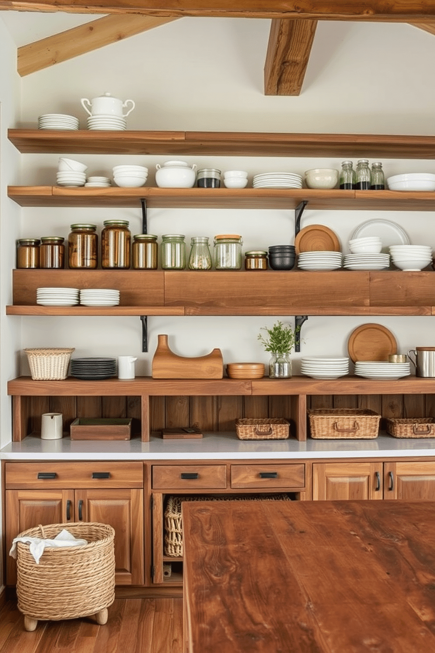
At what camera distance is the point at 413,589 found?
1437 mm

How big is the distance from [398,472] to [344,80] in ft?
7.27

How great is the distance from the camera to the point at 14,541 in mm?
3062

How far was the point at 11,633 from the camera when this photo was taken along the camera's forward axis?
3020 mm

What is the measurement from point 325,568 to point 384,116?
3.05 metres

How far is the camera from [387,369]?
3646 mm

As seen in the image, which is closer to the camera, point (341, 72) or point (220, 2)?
point (220, 2)

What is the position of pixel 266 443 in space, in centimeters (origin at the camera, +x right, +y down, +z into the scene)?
(26, 61, 355)

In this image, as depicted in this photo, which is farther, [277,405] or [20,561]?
[277,405]

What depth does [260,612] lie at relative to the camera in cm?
133

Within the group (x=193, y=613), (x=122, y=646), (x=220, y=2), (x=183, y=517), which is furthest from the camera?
(x=122, y=646)

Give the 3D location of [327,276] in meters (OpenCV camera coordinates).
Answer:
(0.61, -0.28, 3.75)

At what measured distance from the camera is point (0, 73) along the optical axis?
3.36 meters

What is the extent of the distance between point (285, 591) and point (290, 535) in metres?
0.37

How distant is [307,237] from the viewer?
3896 millimetres

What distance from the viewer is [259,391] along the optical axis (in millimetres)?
3574

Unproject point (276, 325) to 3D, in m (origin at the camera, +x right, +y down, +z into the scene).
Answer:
(0.34, 0.00, 3.88)

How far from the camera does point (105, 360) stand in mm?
3643

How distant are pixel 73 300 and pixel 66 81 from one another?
4.16 feet

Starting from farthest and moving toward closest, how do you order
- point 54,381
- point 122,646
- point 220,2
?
point 54,381 → point 122,646 → point 220,2

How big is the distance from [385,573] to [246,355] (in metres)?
2.42

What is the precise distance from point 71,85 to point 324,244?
1.70 m

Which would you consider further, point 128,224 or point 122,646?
point 128,224
